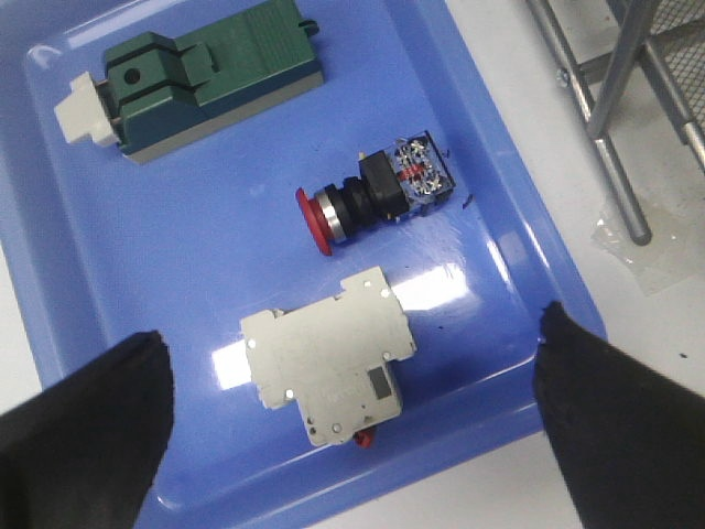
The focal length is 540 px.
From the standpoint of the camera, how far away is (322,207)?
264 millimetres

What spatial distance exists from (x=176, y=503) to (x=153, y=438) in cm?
21.6

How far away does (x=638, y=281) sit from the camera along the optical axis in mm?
278

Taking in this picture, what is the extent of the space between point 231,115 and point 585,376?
0.837 ft

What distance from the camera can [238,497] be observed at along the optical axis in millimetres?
272

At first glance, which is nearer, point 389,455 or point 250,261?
point 389,455

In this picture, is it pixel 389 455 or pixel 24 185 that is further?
pixel 24 185

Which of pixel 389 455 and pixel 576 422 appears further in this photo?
pixel 389 455

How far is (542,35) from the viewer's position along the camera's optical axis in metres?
0.285

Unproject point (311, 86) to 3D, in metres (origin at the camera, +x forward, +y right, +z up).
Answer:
(0.308, -0.024, 0.087)

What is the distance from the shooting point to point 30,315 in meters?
0.280

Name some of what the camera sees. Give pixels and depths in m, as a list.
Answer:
- button (375, 198): 0.266 m
- white terminal block (332, 369): 0.249 m
- blue tray (66, 277): 0.297 m
- green block (210, 72): 0.286 m

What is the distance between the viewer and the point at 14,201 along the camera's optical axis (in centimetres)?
29.3

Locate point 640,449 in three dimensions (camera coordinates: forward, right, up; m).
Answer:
(0.077, 0.041, -0.029)

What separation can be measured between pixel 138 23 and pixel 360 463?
28.1 cm

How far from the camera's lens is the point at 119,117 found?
0.280 metres

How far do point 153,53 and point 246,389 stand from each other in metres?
0.179

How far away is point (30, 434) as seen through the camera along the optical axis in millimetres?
66
